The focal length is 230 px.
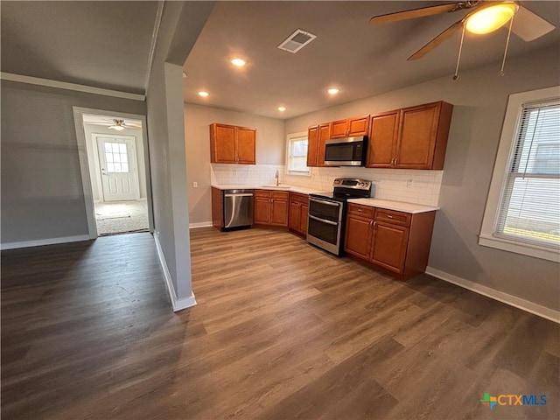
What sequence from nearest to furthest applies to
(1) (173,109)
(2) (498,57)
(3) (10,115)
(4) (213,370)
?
(4) (213,370)
(1) (173,109)
(2) (498,57)
(3) (10,115)

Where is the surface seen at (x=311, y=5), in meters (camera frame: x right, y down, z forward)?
(0.22, -1.45, 1.62)

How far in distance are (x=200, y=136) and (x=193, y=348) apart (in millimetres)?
4089

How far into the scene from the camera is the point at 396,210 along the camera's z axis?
2789 millimetres

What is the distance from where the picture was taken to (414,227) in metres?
2.75

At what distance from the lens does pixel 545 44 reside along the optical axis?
2.07 metres

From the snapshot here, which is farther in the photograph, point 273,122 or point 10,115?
point 273,122

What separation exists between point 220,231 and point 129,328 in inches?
113

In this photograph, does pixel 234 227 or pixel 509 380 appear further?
pixel 234 227

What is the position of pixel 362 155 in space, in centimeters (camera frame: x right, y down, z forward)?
(125, -83, 345)

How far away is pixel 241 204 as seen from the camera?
15.6ft

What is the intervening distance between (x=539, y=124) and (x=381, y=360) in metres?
2.72

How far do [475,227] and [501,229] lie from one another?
220mm

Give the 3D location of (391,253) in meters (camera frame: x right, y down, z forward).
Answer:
(1.42, 0.55, 2.90)

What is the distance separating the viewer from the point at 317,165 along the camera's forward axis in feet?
14.5

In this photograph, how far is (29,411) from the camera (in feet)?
4.13

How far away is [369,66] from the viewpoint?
2590mm

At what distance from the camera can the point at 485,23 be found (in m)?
1.41

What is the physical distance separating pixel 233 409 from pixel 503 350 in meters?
2.12

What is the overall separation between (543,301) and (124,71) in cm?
549

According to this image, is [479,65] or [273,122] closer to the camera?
[479,65]

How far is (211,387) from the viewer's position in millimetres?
1440

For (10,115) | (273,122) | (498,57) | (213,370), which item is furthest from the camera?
(273,122)
